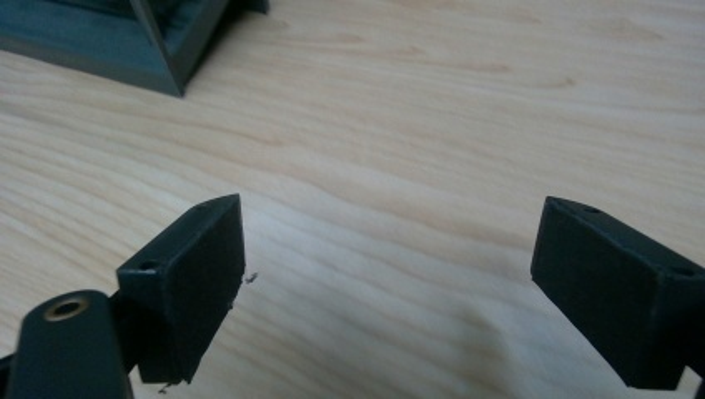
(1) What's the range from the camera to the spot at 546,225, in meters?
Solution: 0.089 meters or so.
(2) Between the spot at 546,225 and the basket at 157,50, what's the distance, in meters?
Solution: Estimated: 0.177 meters.
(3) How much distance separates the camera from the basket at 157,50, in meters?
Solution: Around 0.168 meters.
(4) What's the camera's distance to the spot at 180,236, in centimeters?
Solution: I'd say 7.1 centimeters.
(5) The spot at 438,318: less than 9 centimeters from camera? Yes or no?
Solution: No.
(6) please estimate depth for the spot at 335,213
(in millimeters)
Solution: Close to 143 millimeters.
